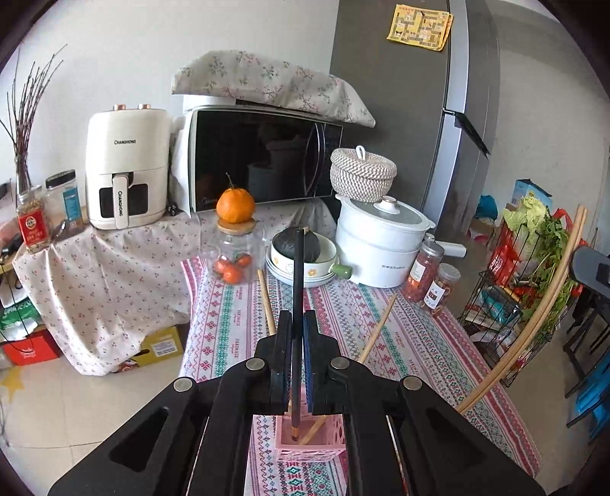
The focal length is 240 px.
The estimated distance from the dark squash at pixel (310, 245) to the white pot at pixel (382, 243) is 155 millimetres.
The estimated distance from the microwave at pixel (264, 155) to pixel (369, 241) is 337 millimetres.
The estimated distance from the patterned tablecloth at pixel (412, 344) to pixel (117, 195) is 678 millimetres.
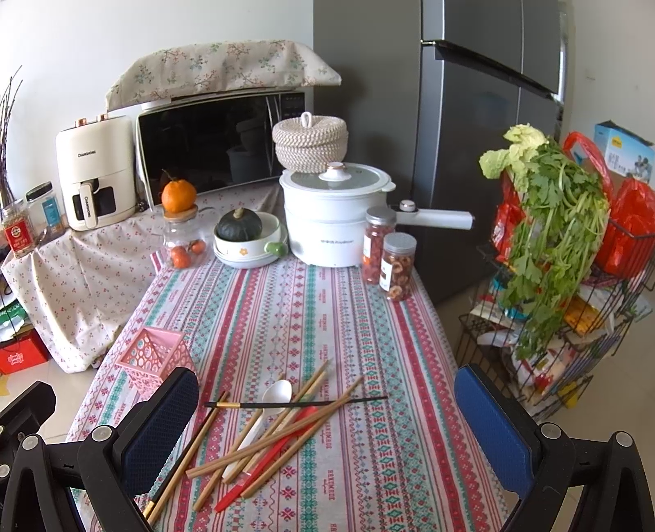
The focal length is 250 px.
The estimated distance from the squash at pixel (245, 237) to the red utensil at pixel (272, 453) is 441 millimetres.
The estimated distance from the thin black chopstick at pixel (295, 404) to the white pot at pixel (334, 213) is 350 millimetres.
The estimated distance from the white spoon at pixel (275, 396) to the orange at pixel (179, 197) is 468 millimetres.
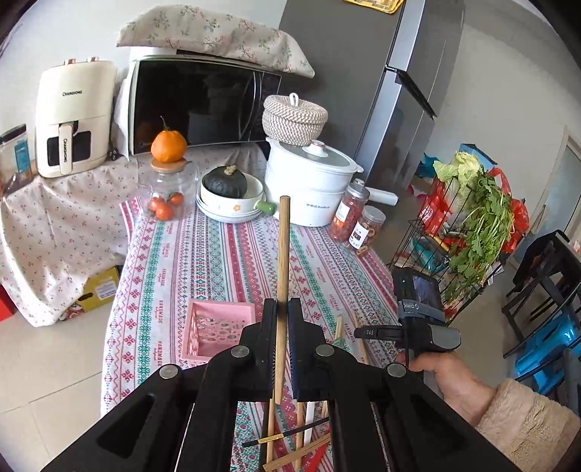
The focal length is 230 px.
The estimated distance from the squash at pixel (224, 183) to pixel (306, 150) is 218 millimetres.
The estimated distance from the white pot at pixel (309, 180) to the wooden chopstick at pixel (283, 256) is 406 millimetres.
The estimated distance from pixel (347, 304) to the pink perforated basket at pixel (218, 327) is 259 millimetres.
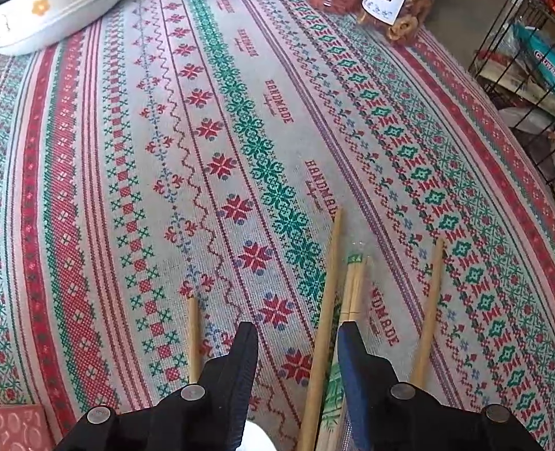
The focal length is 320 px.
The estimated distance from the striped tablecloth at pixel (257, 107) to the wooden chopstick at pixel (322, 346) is 148 millimetres.
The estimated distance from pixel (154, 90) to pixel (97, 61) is 76 millimetres.
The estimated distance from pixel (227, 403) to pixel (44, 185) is 178 millimetres.
